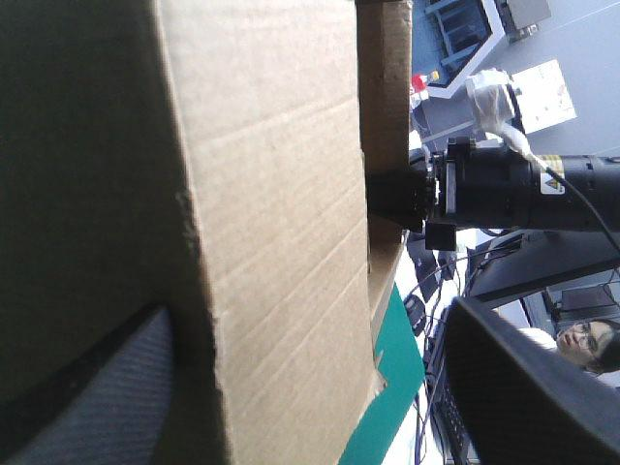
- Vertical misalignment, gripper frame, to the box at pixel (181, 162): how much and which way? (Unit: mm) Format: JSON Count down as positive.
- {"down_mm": -44}
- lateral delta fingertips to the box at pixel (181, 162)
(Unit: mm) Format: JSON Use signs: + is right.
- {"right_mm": -29}
